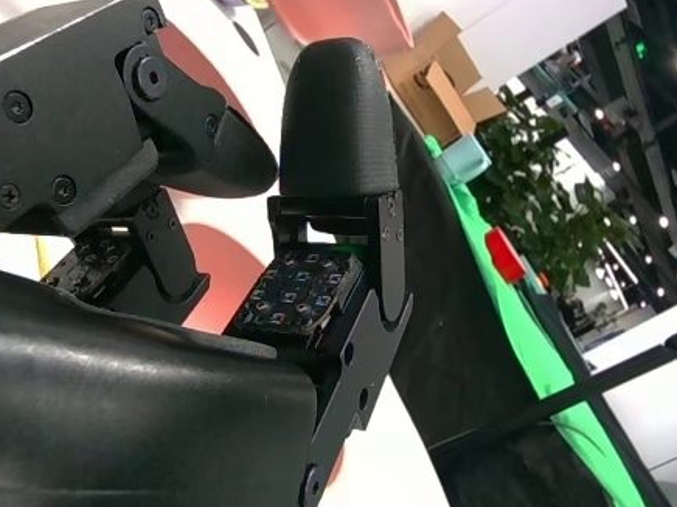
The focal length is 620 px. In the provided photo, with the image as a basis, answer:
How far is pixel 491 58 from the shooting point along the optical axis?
2.548 metres

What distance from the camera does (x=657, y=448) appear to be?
1742 millimetres

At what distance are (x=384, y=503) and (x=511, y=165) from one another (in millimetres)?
3807

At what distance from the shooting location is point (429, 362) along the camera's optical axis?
96.3cm

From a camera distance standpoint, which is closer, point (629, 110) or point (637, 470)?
point (637, 470)

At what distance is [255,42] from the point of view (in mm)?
846

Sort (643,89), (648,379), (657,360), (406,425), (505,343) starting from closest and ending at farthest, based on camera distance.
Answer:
(406,425) → (657,360) → (505,343) → (648,379) → (643,89)

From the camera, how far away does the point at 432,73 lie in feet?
7.262

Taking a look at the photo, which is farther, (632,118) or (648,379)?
(632,118)

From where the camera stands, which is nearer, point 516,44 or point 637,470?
point 637,470

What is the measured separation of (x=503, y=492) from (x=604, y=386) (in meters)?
0.198

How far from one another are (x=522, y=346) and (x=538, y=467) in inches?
7.15

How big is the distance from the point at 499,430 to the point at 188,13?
647mm

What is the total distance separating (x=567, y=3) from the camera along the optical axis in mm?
2465

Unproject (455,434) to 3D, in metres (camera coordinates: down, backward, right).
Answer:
(0.263, -0.894, 0.169)

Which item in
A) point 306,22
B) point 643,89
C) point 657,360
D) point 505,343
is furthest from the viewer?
point 643,89

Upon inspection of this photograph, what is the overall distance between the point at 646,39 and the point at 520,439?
4.461 meters

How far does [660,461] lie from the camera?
172.7 centimetres

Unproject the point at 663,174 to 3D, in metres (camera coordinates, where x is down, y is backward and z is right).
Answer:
(-0.618, -4.767, 2.534)

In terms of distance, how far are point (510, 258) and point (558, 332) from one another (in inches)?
15.19

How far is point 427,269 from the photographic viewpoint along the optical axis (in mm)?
1035

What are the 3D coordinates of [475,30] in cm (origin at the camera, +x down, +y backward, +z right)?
(-90.3, -245.2, 55.4)

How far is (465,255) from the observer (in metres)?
1.013
